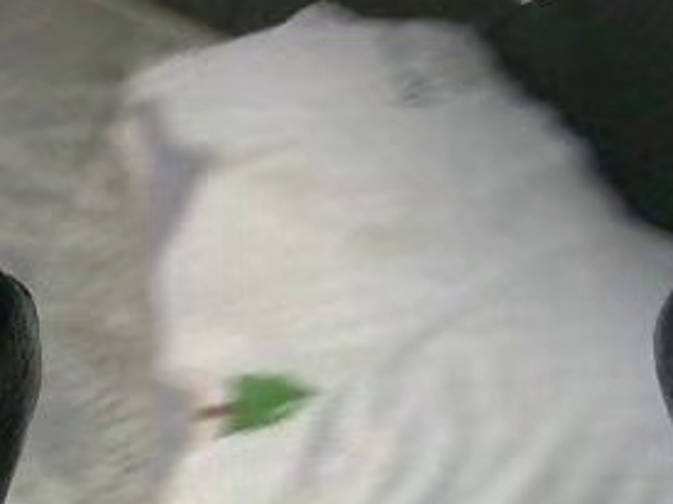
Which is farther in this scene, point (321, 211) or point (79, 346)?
point (79, 346)

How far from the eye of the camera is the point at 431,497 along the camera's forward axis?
1.480 feet

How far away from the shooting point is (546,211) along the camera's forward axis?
0.57 meters

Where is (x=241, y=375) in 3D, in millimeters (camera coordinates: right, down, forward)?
(-49, 62, 498)

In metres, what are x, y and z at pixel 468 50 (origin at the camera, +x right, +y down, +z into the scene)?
(0.101, -0.156, 0.779)

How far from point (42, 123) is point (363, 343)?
0.58 m

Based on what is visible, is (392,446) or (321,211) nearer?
(392,446)

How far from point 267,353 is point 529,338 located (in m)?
0.13

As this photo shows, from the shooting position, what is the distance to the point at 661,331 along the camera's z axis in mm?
105

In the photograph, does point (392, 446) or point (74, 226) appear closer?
point (392, 446)

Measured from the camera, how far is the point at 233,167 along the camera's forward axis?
2.037 ft

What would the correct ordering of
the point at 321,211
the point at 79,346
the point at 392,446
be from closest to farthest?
the point at 392,446 < the point at 321,211 < the point at 79,346

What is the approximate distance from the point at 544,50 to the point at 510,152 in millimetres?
265

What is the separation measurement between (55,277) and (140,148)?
0.12 metres

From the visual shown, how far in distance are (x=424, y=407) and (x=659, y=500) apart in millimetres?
114

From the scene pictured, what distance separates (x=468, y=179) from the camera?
0.58 meters

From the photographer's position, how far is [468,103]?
0.66 metres

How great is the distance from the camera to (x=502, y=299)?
509 mm

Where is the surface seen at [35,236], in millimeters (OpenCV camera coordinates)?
(-248, -13, 808)

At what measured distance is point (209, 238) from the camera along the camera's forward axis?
58.6 centimetres

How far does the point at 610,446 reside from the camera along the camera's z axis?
464 mm

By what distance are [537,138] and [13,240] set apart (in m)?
0.42

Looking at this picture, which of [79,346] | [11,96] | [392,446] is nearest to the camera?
[392,446]
